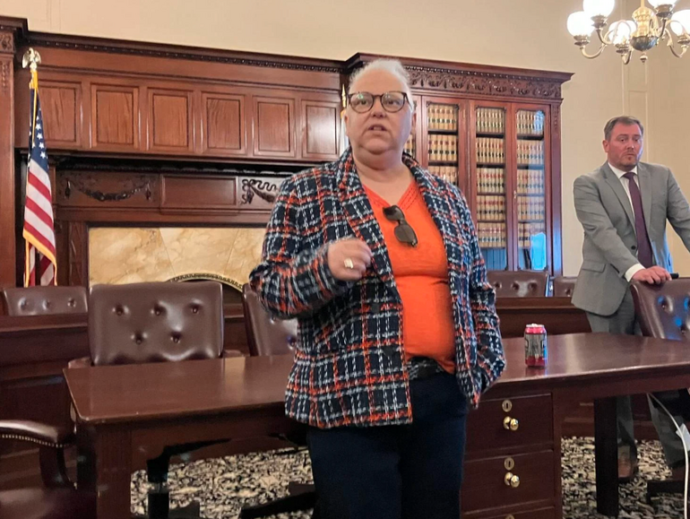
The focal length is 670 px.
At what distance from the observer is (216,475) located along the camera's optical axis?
317 centimetres

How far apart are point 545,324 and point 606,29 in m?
5.22

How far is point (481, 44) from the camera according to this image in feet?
23.2

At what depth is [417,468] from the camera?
4.45ft

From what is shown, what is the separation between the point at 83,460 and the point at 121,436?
0.31 metres

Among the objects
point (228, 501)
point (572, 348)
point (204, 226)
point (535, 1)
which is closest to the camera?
point (572, 348)

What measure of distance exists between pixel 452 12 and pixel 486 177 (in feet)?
6.12

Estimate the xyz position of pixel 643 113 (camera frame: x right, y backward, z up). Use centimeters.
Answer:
(339, -756, 166)

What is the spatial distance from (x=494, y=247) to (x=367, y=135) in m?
5.40

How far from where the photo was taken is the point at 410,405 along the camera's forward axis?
127 cm

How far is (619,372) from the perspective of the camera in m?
1.90

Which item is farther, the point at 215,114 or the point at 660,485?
the point at 215,114

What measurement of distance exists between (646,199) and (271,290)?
2391 millimetres

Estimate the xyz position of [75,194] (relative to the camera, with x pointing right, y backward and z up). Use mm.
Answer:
(-2245, -5551, 545)

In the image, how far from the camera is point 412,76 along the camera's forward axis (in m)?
6.20

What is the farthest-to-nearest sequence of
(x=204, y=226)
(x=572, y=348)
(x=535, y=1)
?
(x=535, y=1) → (x=204, y=226) → (x=572, y=348)

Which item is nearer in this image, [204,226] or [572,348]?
[572,348]

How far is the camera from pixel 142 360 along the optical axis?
2.38 metres

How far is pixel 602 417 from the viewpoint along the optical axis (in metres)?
2.64

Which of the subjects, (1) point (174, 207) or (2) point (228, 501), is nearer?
(2) point (228, 501)

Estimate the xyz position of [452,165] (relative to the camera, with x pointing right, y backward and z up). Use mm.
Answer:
(1036, -6441, 910)

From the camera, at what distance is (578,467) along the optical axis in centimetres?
324

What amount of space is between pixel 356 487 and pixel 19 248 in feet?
16.0
